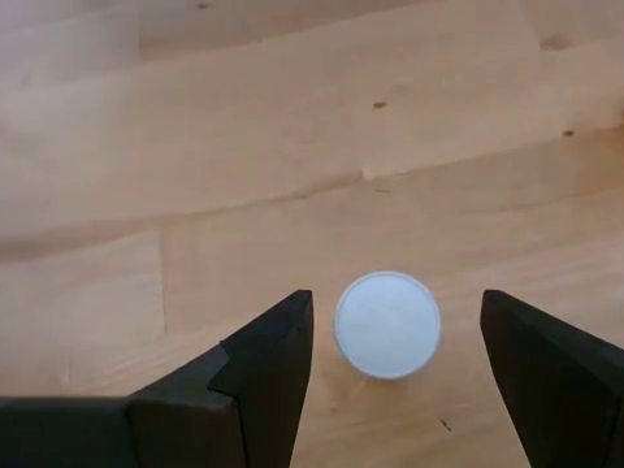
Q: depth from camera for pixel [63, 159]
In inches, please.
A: ~8.3 in
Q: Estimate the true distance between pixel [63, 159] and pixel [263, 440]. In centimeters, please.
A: ~19.0 cm
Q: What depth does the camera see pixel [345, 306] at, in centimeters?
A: ~10.4 cm
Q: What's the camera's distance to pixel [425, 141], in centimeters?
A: ~18.5 cm
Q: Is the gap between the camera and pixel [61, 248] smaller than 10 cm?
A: no
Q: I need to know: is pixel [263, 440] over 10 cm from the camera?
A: no
